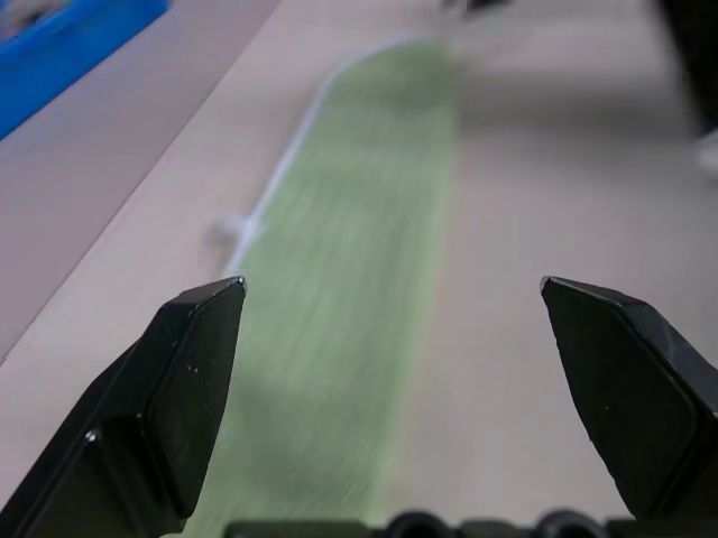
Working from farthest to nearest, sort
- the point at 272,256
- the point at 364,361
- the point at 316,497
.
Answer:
1. the point at 272,256
2. the point at 364,361
3. the point at 316,497

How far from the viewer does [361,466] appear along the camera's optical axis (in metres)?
0.188

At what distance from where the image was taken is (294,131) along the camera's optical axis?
0.349m

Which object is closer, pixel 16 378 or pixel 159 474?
pixel 159 474

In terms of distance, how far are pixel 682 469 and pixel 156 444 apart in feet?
0.241

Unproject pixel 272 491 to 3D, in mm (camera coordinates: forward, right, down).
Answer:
(185, -36, 93)

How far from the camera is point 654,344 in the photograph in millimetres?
68

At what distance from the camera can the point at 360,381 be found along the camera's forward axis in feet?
0.698

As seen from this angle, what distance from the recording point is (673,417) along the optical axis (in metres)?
0.062

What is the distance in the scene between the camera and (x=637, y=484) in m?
0.070

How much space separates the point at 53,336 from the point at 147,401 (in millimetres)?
244

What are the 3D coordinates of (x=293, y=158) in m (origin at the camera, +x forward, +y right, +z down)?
(0.325, -0.048, -0.081)

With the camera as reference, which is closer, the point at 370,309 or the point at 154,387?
the point at 154,387

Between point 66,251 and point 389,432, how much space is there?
25.2 cm

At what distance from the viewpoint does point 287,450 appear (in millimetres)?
195

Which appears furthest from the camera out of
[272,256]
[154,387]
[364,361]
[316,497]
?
[272,256]

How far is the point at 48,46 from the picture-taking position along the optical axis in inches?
16.89

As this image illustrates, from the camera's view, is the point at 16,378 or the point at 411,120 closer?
the point at 16,378

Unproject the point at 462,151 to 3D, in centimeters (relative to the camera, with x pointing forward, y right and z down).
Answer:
(31.6, 7.4, -8.4)

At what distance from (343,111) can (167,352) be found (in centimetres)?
32.5

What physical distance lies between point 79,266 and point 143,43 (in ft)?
1.172

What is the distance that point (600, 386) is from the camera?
0.266ft

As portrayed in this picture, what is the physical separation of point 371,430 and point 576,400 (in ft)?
0.402
